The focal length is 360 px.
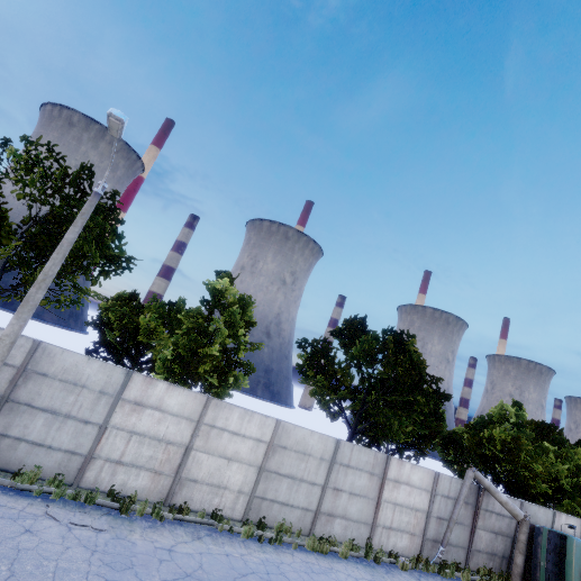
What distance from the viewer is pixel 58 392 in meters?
12.1

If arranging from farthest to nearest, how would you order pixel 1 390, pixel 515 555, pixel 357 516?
pixel 515 555, pixel 357 516, pixel 1 390

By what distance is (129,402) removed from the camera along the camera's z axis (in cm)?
1273

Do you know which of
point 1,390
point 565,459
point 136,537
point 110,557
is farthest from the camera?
point 565,459

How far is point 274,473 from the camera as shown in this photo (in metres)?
14.3

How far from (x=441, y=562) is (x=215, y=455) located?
37.5 ft

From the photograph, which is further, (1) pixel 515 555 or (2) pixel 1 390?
(1) pixel 515 555

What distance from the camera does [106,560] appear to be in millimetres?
8971

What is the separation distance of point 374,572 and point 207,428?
8073mm

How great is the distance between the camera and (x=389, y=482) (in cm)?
1617

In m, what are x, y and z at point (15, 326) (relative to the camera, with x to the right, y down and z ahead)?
(-7.62, 0.99, 10.59)

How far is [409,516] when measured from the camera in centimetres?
1633

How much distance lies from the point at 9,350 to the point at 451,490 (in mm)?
18732

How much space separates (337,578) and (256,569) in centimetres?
304

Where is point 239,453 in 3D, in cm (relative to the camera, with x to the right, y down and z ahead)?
(-183, 610, 1387)

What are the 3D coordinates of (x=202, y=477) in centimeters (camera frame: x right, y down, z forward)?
(-306, 665, 1333)

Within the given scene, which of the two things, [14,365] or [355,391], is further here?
[355,391]

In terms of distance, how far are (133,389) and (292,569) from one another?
7.70 metres

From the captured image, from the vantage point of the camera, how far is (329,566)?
41.3ft

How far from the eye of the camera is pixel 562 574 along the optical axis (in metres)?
15.8

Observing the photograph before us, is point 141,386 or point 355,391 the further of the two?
point 355,391

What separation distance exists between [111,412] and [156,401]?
1.38 meters

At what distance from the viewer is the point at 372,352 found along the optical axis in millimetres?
19550
